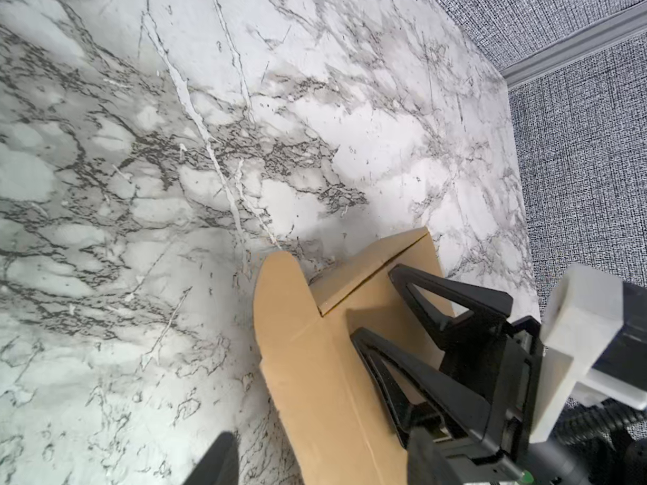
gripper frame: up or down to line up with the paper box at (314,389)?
Down.
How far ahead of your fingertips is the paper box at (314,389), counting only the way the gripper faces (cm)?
Approx. 7.8 centimetres.
